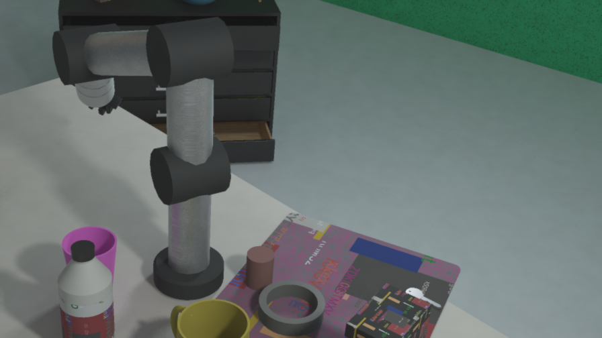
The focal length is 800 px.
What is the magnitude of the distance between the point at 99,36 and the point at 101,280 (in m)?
0.359

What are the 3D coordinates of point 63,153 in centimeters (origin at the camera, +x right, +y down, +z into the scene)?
(-45.2, -3.0, 153.1)

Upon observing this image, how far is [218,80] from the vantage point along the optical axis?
2.874m

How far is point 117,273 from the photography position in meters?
1.241

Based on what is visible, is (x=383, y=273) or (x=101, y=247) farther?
(x=383, y=273)

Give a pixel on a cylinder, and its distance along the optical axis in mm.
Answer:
(259, 267), 1208 mm

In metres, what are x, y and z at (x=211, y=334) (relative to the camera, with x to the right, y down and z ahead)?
(-0.120, 0.223, 1.085)

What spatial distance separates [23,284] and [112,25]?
411mm

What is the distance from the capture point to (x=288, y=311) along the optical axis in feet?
3.925

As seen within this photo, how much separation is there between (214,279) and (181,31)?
38.9 cm

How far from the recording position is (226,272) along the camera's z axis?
1.266 metres

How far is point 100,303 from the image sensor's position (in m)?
1.037

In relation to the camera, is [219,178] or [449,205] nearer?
[219,178]

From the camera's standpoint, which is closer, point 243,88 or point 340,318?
point 340,318

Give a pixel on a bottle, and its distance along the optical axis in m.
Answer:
[86, 295], 1.019 m

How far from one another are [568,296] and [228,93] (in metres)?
1.343

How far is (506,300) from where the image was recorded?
2390 millimetres

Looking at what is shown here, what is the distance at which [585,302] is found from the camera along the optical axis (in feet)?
7.916

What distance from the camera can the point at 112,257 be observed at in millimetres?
1134

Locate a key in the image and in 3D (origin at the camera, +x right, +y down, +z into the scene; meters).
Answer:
(420, 295), at (0.185, 0.196, 1.248)
